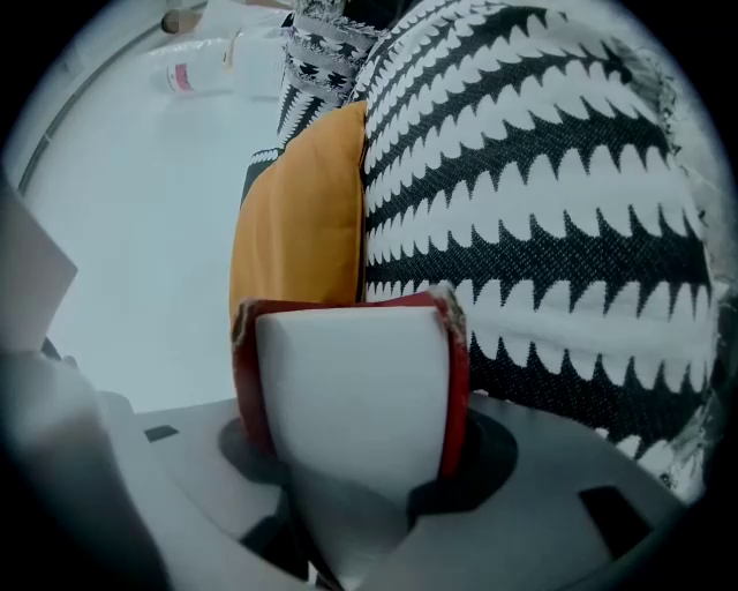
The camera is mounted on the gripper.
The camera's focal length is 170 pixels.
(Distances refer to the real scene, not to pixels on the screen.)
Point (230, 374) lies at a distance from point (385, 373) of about 62.8 cm.
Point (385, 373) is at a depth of 6.2 cm.
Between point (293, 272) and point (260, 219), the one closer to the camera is point (293, 272).
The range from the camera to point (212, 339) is 42.8 cm.
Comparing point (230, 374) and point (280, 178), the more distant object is point (230, 374).
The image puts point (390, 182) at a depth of 15.2 cm.
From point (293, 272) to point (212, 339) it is 49.0 cm.
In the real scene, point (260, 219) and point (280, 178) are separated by 8.0 cm, point to point.
